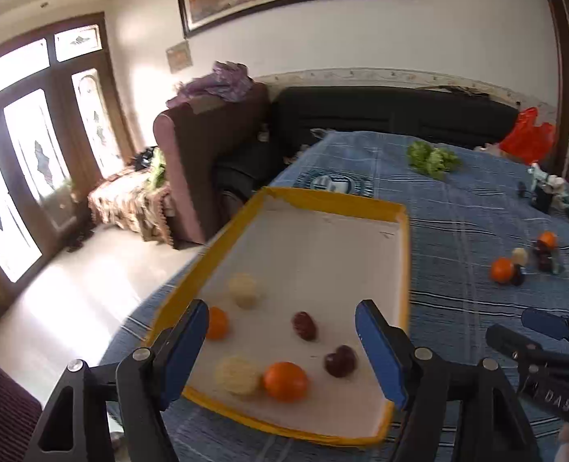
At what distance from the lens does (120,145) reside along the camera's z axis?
2.574 meters

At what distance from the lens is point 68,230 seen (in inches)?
80.73

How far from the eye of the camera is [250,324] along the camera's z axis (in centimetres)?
24.9

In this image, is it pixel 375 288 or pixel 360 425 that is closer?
pixel 360 425

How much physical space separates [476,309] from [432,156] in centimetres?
42.5

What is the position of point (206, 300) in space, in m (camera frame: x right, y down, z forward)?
(-0.091, 0.081, 0.275)

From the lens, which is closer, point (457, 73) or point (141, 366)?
point (141, 366)

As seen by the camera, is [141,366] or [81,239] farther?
[81,239]

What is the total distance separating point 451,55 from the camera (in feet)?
3.485

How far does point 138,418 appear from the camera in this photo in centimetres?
4.2

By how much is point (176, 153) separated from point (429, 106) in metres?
1.503

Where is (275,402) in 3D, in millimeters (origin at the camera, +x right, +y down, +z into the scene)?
(-8, 148, 179)

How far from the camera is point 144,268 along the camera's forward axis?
60.87 inches

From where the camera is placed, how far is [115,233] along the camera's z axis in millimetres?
2002

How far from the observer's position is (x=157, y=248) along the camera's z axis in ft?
5.613

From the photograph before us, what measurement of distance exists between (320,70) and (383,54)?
48.5 centimetres

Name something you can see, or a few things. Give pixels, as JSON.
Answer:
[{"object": "yellow-rimmed tray", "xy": [404, 248]}]

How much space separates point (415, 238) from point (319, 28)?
5.810 feet
